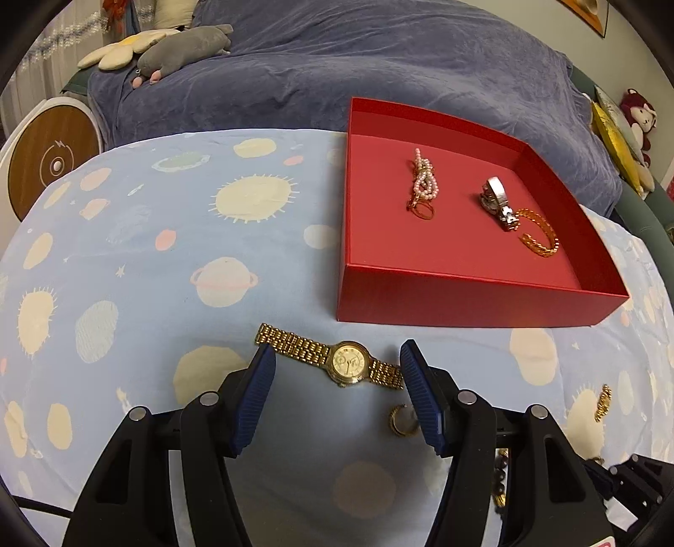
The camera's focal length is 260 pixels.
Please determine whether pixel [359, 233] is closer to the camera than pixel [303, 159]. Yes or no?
Yes.
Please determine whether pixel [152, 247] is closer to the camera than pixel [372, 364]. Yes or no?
No.
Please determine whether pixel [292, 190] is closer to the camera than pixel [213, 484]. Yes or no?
No.
